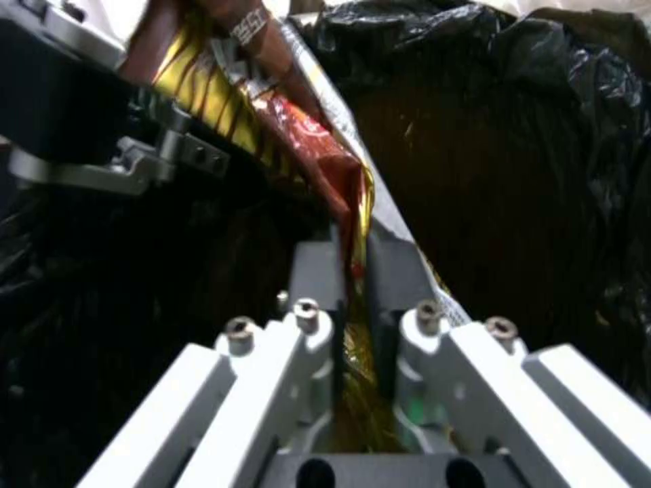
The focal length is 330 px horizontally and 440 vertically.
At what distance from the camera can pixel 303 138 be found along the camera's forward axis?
12.1cm

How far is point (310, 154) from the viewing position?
4.65 inches
